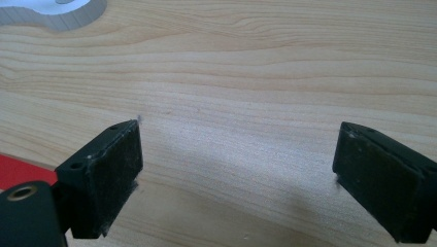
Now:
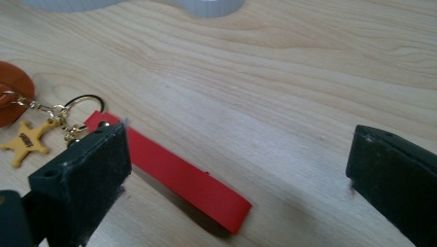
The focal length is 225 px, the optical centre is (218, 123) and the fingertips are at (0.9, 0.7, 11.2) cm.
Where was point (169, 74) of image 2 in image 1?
[27, 90]
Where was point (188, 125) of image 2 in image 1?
[44, 131]
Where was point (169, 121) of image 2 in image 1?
[25, 133]
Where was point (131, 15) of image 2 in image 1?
out of view
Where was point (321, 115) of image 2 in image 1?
[169, 92]
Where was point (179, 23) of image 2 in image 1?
[41, 40]
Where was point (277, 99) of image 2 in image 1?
[130, 88]
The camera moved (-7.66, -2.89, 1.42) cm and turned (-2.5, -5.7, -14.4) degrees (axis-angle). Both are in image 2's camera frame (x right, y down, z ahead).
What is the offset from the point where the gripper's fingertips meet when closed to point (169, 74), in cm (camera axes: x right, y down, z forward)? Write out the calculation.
In image 1: (27, 90)
Lens distortion: small
Corrected for the turn = (27, 90) rotated by (2.5, 5.7, 14.4) degrees = (75, 42)
Disparity in x = 75 − 169 = -94 px
Pixels from centre = 75 − 218 = -143 px
Depth = (focal length × move right − pixels from centre × move ahead) / disparity = (225 × (-7.66) − (-143) × 1.42) / (-94) = (-1723.5 − (-203.06)) / (-94) = -1520.44 / (-94) = 16.2 cm
Right of the camera = (x − centre x) × depth / focal length = (169 − 218) × 16.2 / 225 = -3.5 cm
Down from the camera = (y − centre y) × depth / focal length = (74 − 123) × 16.2 / 225 = -3.5 cm
From the fingertips = (right, down, depth) − fingertips = (-3.5, -3.5, 16.2) − (0.9, 0.7, 11.2) = (-4.4, -4.2, 5.0) cm
Between the fingers? no
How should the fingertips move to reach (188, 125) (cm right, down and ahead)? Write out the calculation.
In image 1: (44, 131)
Lens distortion: small
Corrected for the turn = (44, 131) rotated by (2.5, 5.7, 14.4) degrees = (81, 83)
Disparity in x = 81 − 188 = -107 px
Pixels from centre = 81 − 218 = -137 px
Depth = (focal length × move right − pixels from centre × move ahead) / disparity = (225 × (-7.66) − (-137) × 1.42) / (-107) = (-1723.5 − (-194.54)) / (-107) = -1528.96 / (-107) = 14.3 cm
Right of the camera = (x − centre x) × depth / focal length = (188 − 218) × 14.3 / 225 = -1.9 cm
Down from the camera = (y − centre y) × depth / focal length = (125 − 123) × 14.3 / 225 = 0.1 cm
From the fingertips = (right, down, depth) − fingertips = (-1.9, 0.1, 14.3) − (0.9, 0.7, 11.2) = (-2.8, -0.6, 3.1) cm
Between the fingers? no
